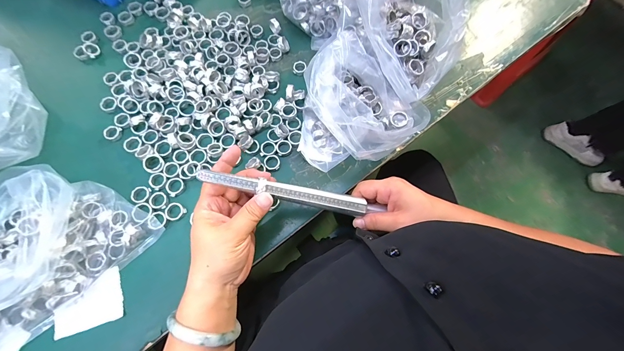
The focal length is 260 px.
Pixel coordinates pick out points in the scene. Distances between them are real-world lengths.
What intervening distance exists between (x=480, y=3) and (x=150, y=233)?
61.5cm

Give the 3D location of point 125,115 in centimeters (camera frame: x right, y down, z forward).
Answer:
(-25.8, -8.3, 36.6)

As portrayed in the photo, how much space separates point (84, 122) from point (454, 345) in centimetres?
48.9

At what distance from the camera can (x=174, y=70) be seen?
38.1 centimetres

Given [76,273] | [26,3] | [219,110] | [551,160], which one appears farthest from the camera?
[551,160]

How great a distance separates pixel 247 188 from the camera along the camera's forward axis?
0.259m

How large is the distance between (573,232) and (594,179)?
0.865 feet

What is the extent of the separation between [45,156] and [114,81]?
0.134 m

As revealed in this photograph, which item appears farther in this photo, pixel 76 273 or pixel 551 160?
pixel 551 160

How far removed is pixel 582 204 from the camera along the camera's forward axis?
1142mm

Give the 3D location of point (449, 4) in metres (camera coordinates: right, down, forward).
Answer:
(0.162, -0.201, 0.311)

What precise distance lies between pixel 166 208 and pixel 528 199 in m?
1.332

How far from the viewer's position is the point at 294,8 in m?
0.396

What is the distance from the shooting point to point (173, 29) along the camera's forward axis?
15.88 inches

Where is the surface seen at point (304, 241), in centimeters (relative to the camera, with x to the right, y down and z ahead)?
(-1.2, 10.5, 42.0)

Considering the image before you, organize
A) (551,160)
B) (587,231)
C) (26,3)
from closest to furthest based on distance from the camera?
1. (26,3)
2. (587,231)
3. (551,160)

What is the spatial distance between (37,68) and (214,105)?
283 mm

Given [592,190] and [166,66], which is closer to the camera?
[166,66]

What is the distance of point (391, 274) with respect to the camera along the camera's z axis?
0.616 feet

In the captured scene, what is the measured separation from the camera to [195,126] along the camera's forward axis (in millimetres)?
363

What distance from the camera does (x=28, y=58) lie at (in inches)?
15.76

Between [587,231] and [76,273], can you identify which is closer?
[76,273]

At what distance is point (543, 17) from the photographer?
0.428 metres
